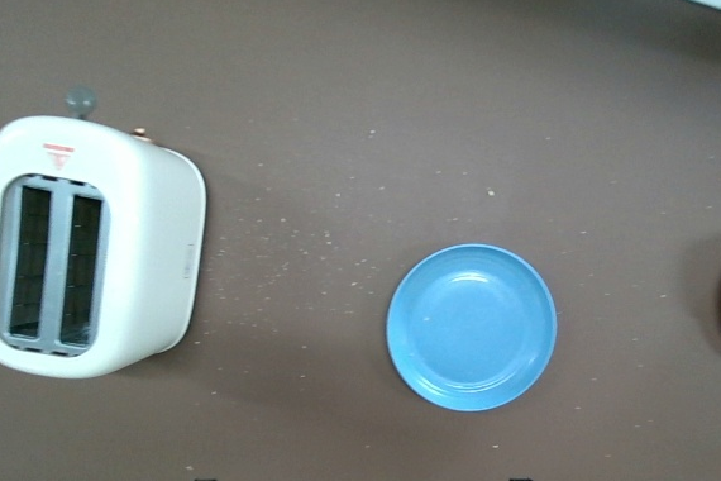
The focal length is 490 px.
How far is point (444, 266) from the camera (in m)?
0.57
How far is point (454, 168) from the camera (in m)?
0.57
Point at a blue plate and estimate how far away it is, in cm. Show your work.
Location: (472, 324)
Endpoints: (387, 327), (555, 327)
Size in pixels = 555 - 387 = 168 px
Physical size ≈ 19.8 cm
Distance from the camera = focal length * physical size / size in pixels = 490 * 19.8 / 168 = 57.8 cm
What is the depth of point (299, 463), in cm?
60.9
